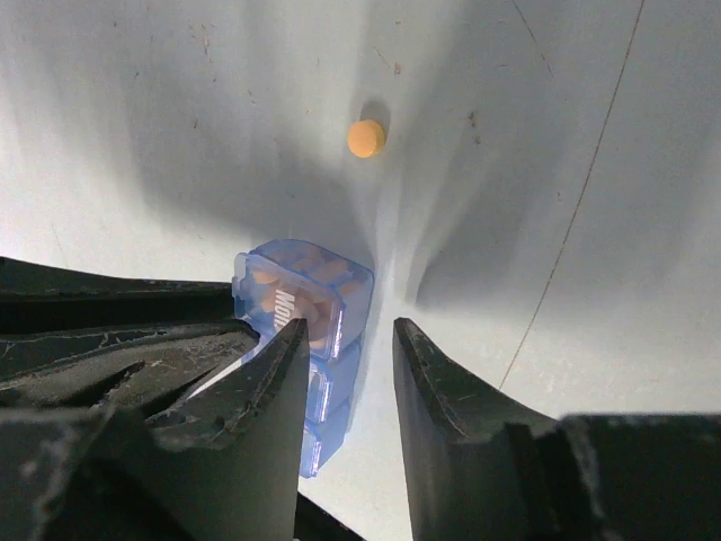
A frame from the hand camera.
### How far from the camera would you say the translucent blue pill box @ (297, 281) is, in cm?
14.8 centimetres.

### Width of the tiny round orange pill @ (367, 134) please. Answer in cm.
Approximately 1.1 centimetres.

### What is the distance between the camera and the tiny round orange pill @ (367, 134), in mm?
136 millimetres.

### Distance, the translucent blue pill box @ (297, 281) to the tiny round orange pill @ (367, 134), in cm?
I get 4.8 centimetres.

